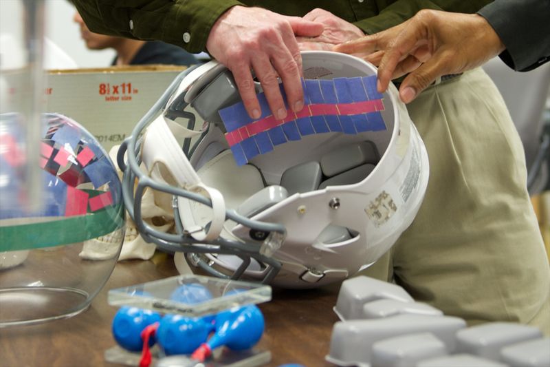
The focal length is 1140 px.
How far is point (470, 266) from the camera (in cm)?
125.6
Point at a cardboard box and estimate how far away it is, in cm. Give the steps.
Location: (107, 97)
Edge pixels: (47, 105), (184, 68)
Size in pixels = sqrt((184 - 47)**2 + (105 - 68)**2) = 142 px
Actual size ~ 19.0 cm
Distance from the camera = focal length * actual size / size in pixels = 1140 * 19.0 / 142 = 152.5 cm
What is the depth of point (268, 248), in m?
1.023
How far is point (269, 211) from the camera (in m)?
1.015
